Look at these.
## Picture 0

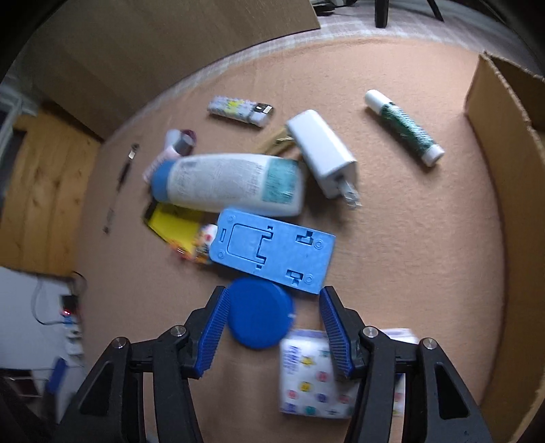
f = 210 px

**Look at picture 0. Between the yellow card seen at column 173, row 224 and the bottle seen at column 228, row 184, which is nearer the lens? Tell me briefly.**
Should be the bottle.

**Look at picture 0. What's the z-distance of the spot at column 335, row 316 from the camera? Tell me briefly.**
90 millimetres.

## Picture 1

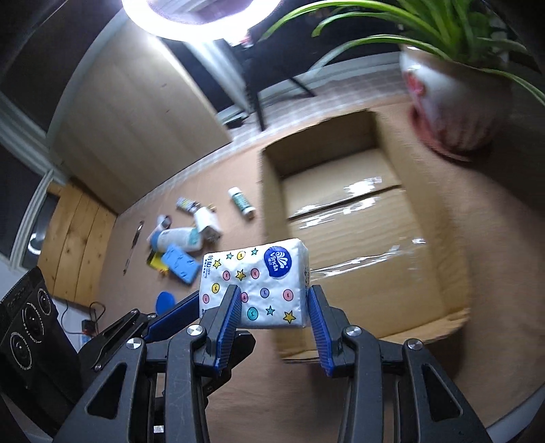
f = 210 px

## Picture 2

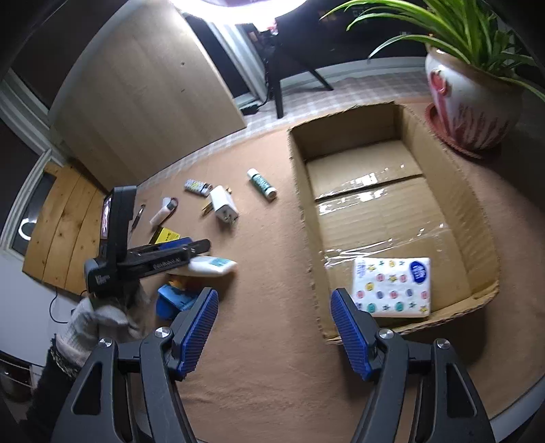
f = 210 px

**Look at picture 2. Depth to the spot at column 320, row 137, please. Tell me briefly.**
267 millimetres, roughly.

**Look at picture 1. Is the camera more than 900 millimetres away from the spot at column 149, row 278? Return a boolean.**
false

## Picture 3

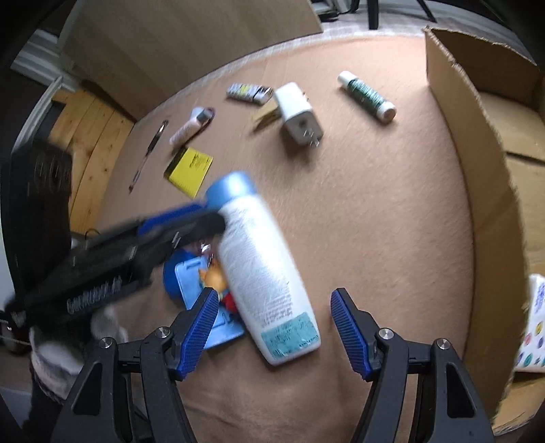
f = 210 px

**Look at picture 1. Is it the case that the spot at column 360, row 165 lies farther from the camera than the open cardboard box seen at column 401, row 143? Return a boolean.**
true

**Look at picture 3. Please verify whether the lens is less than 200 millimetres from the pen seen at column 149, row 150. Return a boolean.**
false

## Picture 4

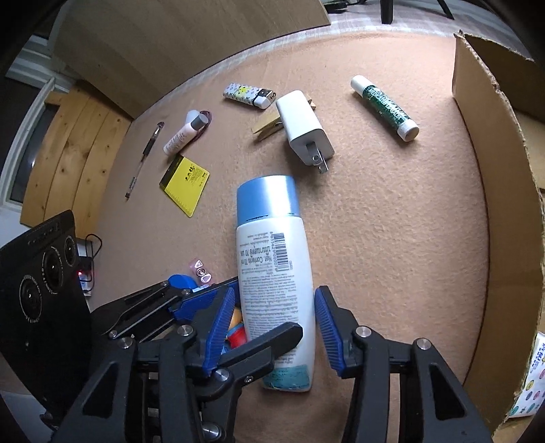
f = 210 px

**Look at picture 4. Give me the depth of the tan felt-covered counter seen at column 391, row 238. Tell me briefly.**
113 millimetres.

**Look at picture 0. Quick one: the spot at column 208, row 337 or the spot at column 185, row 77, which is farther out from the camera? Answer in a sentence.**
That would be the spot at column 185, row 77.

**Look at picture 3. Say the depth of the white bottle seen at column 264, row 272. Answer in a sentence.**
I'd estimate 128 millimetres.

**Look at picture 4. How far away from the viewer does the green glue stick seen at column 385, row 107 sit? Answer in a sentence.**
The depth is 112 millimetres.

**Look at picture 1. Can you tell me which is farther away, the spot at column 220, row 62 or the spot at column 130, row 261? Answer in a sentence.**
It would be the spot at column 130, row 261.

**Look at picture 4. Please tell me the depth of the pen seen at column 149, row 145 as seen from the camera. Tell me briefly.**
297 millimetres from the camera.

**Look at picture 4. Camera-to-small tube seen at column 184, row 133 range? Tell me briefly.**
Estimated at 218 millimetres.

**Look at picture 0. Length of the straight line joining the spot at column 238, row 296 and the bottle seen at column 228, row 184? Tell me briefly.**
Somewhere around 75 millimetres.

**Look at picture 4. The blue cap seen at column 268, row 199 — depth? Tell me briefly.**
Roughly 127 millimetres.

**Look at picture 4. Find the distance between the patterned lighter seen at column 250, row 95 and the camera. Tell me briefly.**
Depth: 184 millimetres.

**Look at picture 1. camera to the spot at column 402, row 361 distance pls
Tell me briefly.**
Roughly 59 millimetres from the viewpoint.

